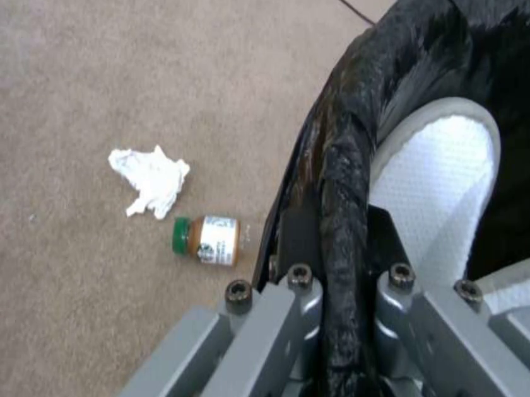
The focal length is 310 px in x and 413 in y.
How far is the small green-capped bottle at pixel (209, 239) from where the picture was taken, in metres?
About 0.43 m from the camera.
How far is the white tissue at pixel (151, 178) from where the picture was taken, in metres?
About 0.48 m from the camera.
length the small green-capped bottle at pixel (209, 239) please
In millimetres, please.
I'd guess 91 mm.
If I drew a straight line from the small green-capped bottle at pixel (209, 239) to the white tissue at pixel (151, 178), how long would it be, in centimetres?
Somewhere around 13 cm.
